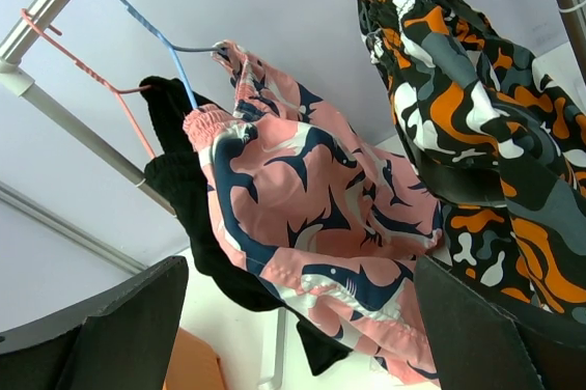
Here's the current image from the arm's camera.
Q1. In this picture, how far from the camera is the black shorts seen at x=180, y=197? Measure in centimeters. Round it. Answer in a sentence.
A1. I'd say 36 cm.

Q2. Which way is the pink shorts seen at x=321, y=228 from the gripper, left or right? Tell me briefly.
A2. Right, judging by the image.

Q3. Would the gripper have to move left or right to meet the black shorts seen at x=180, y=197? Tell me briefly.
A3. Confirmed: left.

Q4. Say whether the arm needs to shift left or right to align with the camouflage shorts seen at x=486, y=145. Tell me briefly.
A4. The camouflage shorts seen at x=486, y=145? right.

